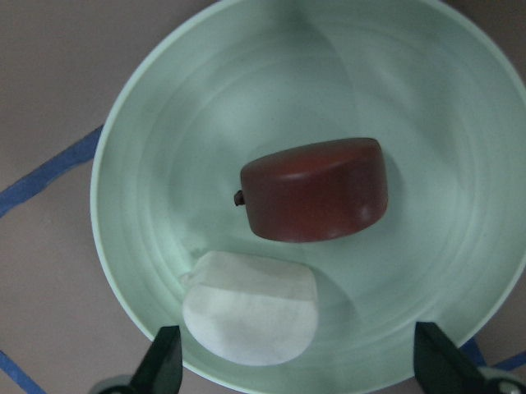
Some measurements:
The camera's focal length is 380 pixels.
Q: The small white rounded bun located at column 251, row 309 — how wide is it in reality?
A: 62 mm
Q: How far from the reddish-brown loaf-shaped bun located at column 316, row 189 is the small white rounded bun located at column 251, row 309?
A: 63 mm
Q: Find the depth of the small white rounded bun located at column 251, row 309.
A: 169 mm
